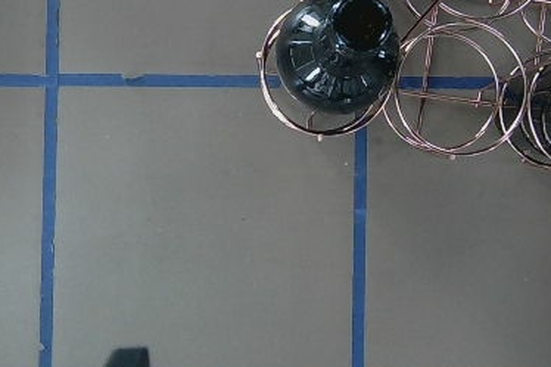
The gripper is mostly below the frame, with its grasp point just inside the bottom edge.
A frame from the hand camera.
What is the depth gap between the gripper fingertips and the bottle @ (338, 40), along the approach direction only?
about 13.8 centimeters
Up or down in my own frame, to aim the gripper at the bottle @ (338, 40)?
up
